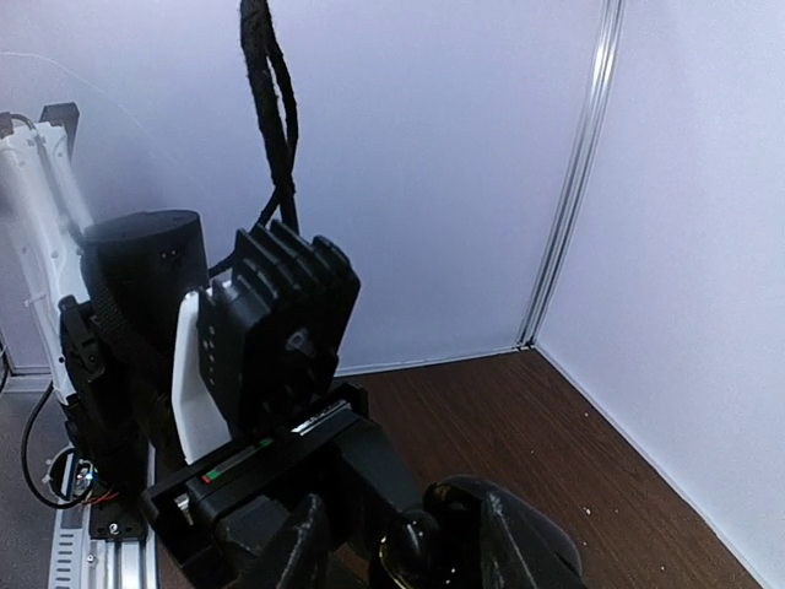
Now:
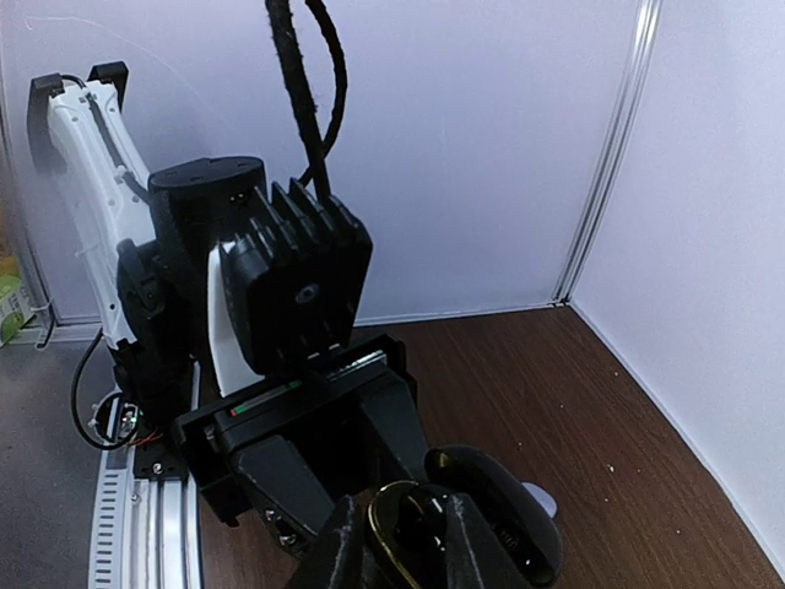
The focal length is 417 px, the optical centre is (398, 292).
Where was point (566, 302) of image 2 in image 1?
[530, 345]
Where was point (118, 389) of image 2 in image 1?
[71, 445]
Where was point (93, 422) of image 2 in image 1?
[48, 479]
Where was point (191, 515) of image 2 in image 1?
[151, 578]
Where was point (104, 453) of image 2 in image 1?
[59, 512]
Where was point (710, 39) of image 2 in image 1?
[668, 71]
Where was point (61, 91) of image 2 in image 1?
[10, 132]
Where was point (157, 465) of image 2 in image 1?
[114, 525]
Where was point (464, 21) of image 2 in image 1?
[421, 62]
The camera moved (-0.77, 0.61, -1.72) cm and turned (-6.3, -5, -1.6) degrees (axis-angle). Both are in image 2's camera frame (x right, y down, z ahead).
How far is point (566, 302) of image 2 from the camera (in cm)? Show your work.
In image 1: (530, 345)
Lens distortion: too large to triangulate
Depth by eye ≈ 87.2 cm
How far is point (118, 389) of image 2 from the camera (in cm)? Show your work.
In image 1: (71, 445)
Lens distortion: too large to triangulate
Depth by eye ≈ 48.2 cm
